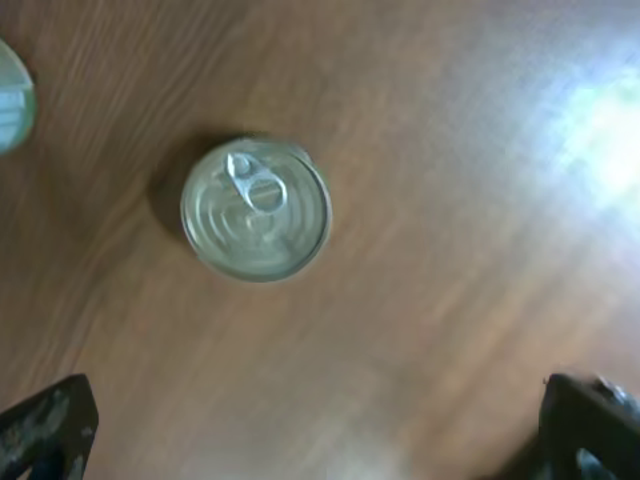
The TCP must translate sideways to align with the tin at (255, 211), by 3.5 cm left.
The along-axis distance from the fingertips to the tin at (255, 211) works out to 13.5 cm.
